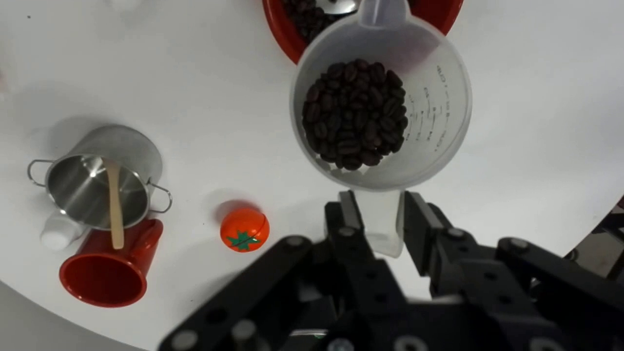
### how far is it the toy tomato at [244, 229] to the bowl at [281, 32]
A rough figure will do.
0.24 m

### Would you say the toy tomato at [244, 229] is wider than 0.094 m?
no

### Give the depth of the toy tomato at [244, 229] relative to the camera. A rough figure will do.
0.44 m

